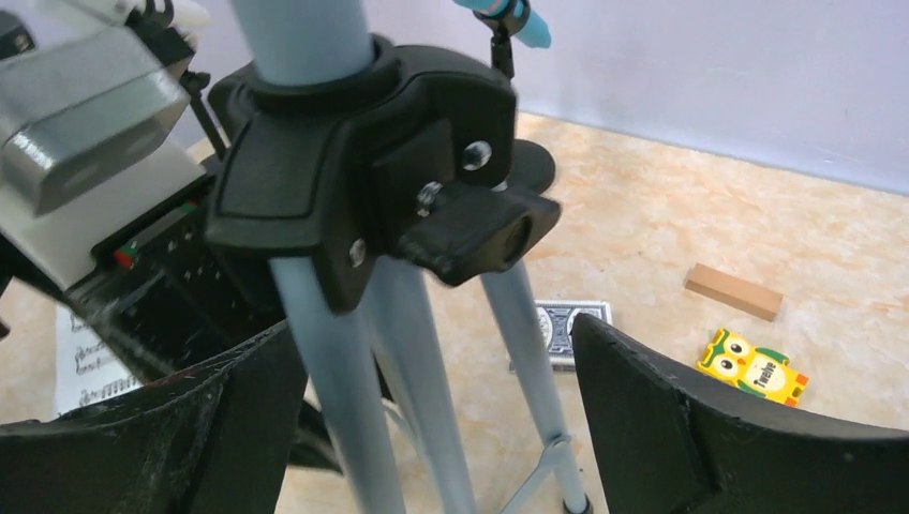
**Question:** If a loop walks image rows from top to bottom, which of the blue microphone at (533, 30) or the black hub at (343, 161) does it hit last?
**Answer:** the black hub

**Question:** If the black hub at (343, 161) and the blue microphone at (533, 30) swapped places, would the black hub at (343, 161) end up farther from the camera than it is now?
**Answer:** yes

**Question:** Which of the two gets the larger horizontal pixel coordinate, the black hub at (343, 161) or the blue microphone at (533, 30)?
**Answer:** the blue microphone

**Question:** If y grows downward from the top of the photo, does the blue microphone at (533, 30) have a bigger y than the black hub at (343, 161)?
**Answer:** no

